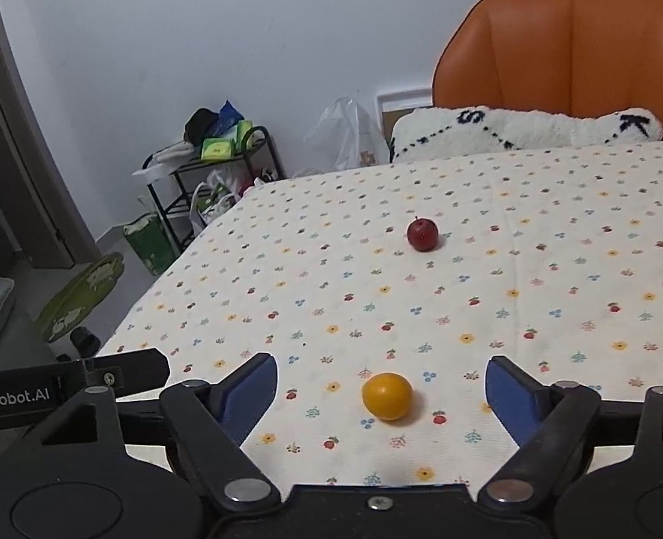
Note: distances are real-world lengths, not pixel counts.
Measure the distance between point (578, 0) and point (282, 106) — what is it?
1373mm

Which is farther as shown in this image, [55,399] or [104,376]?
[104,376]

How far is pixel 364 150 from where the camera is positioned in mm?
1540

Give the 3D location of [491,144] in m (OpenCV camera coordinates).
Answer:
(0.246, -0.194, 0.646)

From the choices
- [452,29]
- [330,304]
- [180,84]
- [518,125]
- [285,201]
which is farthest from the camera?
[180,84]

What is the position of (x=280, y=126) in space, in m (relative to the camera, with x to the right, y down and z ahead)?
(-0.226, -0.606, 1.838)

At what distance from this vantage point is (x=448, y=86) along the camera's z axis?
72.5cm

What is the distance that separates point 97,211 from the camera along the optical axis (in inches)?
98.55

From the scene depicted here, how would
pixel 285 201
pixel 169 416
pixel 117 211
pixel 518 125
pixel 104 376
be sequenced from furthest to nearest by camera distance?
pixel 117 211
pixel 518 125
pixel 285 201
pixel 104 376
pixel 169 416

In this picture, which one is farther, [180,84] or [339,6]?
[180,84]

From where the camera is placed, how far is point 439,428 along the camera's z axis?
8.01 inches

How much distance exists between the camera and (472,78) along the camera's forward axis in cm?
70.4

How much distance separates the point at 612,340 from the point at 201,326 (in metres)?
0.283

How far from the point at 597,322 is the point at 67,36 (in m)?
2.619

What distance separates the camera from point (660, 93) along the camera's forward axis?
0.469 m

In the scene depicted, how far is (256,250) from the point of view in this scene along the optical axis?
0.410m

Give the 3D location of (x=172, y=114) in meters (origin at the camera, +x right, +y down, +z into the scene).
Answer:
(-0.778, -0.728, 1.971)

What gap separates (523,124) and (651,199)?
37.6cm

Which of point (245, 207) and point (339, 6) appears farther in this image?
point (339, 6)

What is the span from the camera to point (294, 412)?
241 mm

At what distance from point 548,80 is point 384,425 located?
26.90 inches

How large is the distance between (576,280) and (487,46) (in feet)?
1.968

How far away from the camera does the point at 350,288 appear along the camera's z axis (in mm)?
320
